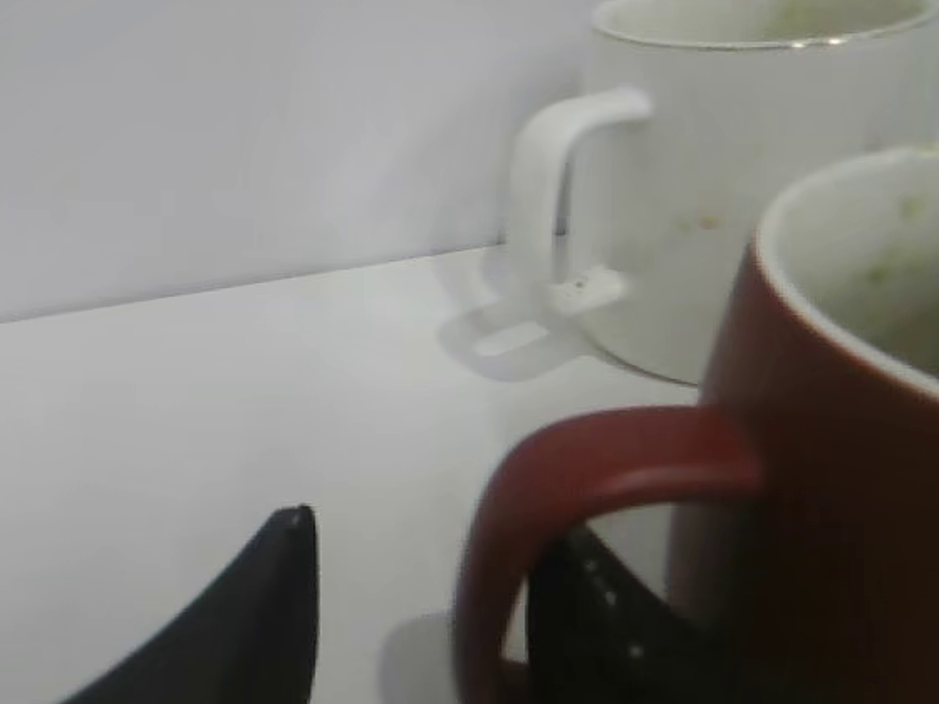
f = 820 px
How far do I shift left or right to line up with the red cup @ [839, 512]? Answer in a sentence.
Seen from the wrist camera, the red cup @ [839, 512] is offset from the fingertips by 1.7 in to the right.

